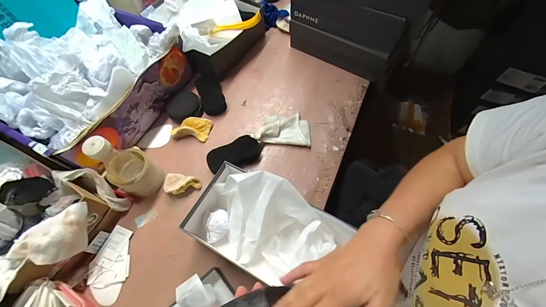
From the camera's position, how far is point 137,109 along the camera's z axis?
22.57 inches

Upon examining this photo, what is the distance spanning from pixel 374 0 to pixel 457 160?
1.314ft

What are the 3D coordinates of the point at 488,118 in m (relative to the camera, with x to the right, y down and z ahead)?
(0.269, -0.044, 0.299)

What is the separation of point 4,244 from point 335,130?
0.710 metres

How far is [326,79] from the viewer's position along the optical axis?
69.2cm

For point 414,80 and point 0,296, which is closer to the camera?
point 0,296

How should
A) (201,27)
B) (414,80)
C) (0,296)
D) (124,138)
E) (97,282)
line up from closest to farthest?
(0,296) → (97,282) → (124,138) → (201,27) → (414,80)

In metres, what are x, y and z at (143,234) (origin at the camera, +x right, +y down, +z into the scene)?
(-0.278, 0.173, 0.516)

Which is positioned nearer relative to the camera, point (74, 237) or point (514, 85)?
point (74, 237)

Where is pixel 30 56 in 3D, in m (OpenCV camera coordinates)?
(-0.486, -0.194, 0.480)

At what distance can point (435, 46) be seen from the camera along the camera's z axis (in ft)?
3.225

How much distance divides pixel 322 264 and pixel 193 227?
305mm

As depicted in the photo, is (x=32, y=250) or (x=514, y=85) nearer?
(x=32, y=250)

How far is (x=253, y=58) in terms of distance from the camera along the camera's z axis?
721mm

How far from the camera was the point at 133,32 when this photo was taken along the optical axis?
600mm

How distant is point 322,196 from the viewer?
1.794ft

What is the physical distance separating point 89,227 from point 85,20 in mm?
498

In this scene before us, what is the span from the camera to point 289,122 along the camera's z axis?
621mm

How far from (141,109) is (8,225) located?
0.323 metres

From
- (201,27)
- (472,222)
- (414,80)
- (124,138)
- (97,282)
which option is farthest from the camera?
(414,80)

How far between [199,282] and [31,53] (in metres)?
0.555

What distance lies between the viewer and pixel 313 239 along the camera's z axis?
46.6 centimetres

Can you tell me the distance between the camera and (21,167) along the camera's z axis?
0.546 m
